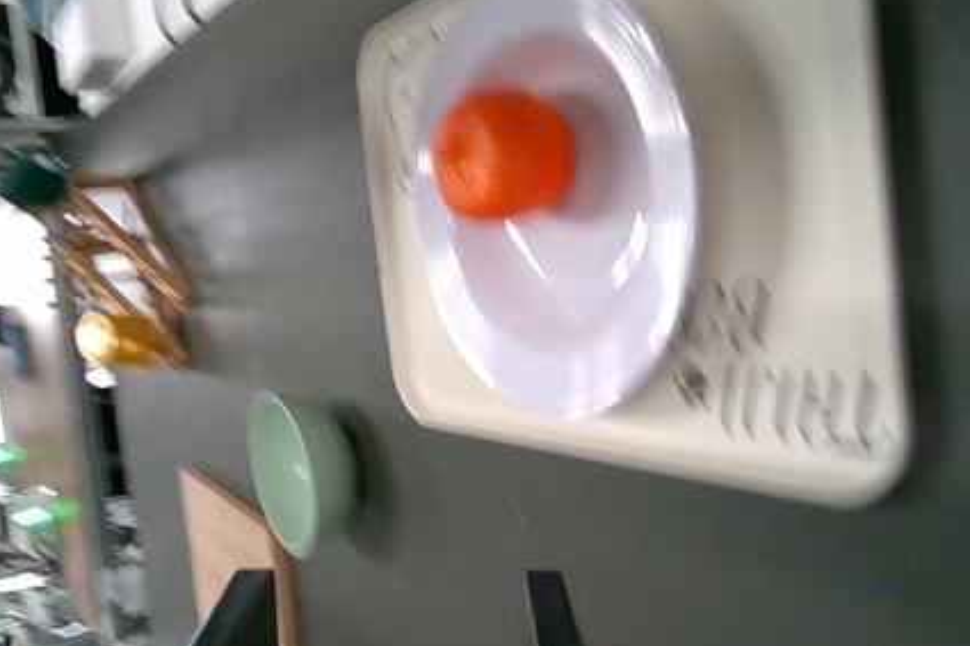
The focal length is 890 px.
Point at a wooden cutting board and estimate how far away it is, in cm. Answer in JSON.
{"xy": [229, 537], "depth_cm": 103.1}
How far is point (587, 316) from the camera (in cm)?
45.2
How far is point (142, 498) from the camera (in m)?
1.474
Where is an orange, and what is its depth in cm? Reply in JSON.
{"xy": [503, 142], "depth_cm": 41.9}
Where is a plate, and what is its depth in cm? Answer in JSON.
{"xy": [558, 302], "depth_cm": 47.5}
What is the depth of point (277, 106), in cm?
77.6
